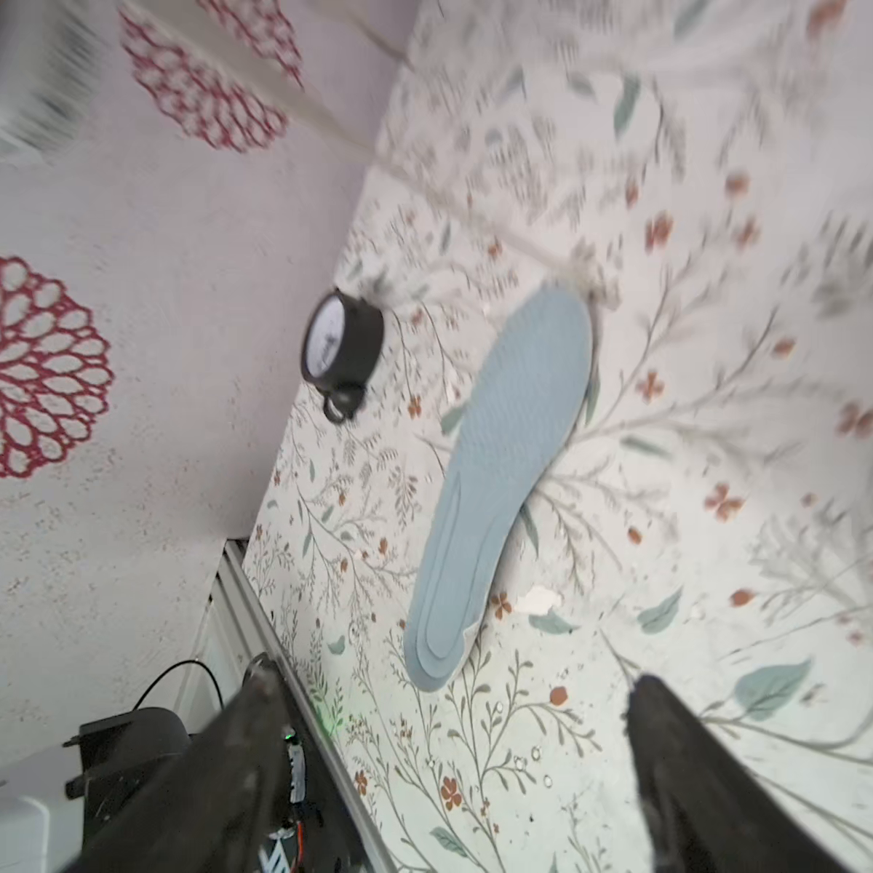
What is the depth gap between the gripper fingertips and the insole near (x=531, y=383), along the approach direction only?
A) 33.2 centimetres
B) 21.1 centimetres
B
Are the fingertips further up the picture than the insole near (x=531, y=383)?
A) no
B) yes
A
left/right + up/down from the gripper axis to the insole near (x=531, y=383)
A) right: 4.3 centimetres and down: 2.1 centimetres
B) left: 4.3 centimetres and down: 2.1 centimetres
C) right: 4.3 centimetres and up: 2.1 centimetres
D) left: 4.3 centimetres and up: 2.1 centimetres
A
